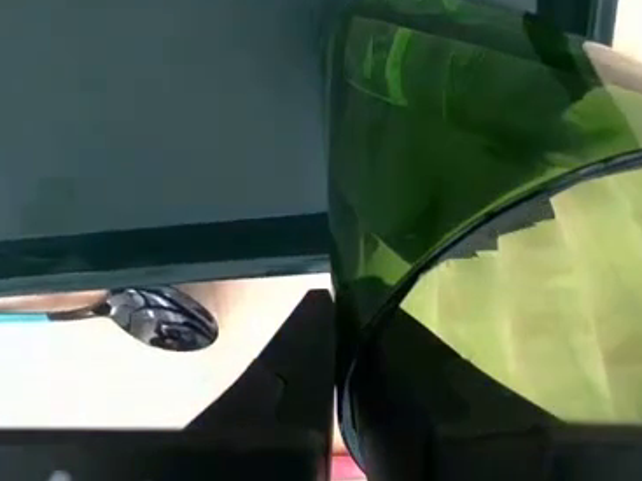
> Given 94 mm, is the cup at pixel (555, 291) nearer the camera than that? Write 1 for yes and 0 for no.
0
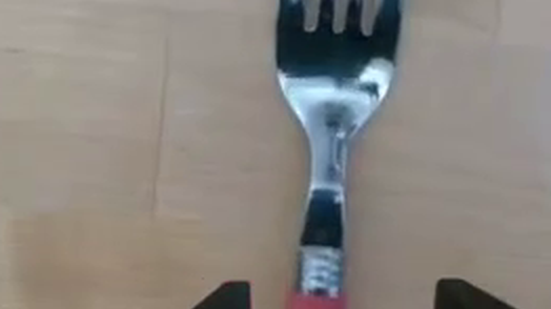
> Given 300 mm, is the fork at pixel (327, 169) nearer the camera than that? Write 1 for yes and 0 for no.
1
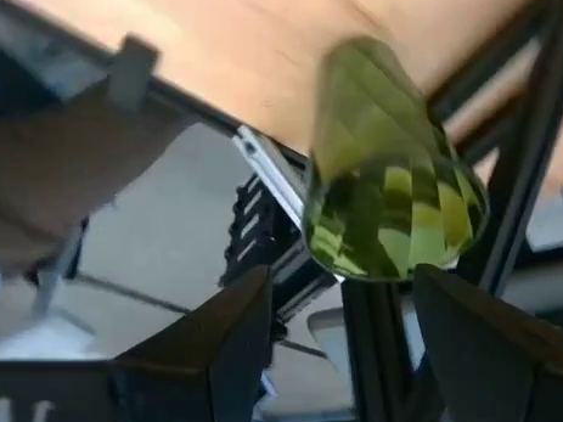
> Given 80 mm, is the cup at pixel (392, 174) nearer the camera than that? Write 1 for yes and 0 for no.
0
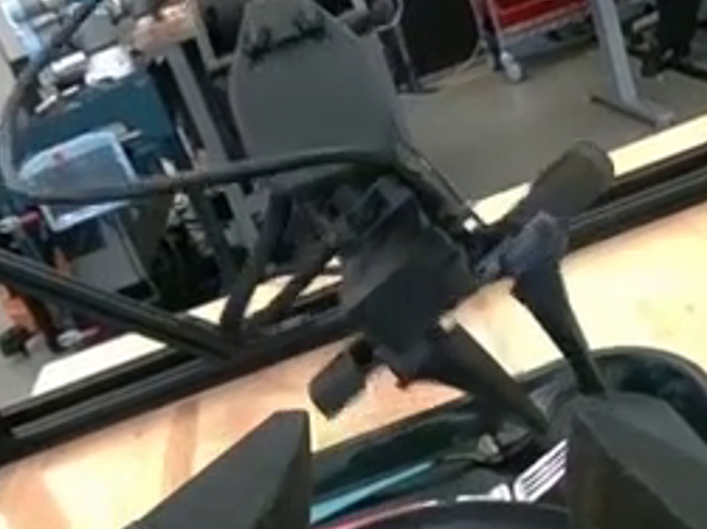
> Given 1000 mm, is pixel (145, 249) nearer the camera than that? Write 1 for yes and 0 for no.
0
